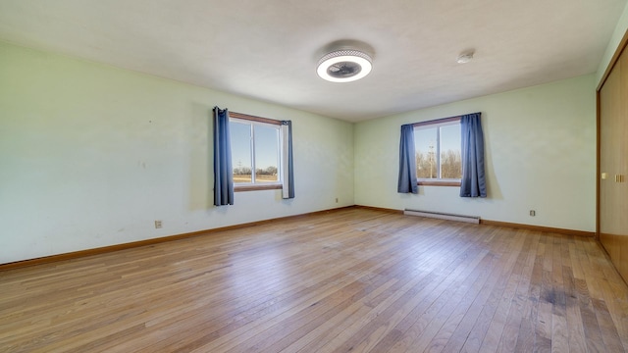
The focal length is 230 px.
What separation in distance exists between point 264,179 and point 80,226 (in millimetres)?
2747

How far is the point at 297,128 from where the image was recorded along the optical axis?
525cm

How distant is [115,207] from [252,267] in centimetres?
218

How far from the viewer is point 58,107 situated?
9.12 ft

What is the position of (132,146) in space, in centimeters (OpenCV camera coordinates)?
(-254, -42, 324)

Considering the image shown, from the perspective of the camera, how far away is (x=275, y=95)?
13.9ft

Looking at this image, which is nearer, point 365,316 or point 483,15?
point 365,316

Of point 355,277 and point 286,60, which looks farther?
point 286,60

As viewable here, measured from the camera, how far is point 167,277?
2.28 meters

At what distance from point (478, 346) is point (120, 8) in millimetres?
3644

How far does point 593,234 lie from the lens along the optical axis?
11.2ft

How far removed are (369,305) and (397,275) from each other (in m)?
0.66

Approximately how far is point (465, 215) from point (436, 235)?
1.46 metres

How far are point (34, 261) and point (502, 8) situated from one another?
545cm

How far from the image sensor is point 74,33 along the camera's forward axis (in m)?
2.36

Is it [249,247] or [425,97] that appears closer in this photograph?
[249,247]

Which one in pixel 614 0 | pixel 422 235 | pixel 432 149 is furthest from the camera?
pixel 432 149

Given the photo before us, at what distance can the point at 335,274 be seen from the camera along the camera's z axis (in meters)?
2.31

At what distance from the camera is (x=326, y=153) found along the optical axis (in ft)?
19.2

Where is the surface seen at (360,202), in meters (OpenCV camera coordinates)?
(1.31, 0.73, 6.48)

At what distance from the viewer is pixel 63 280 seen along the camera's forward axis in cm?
224

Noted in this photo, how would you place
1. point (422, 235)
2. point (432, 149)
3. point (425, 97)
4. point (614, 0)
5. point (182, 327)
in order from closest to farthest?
point (182, 327), point (614, 0), point (422, 235), point (425, 97), point (432, 149)

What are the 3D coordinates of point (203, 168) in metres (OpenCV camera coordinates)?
(-1.86, -0.14, 3.89)
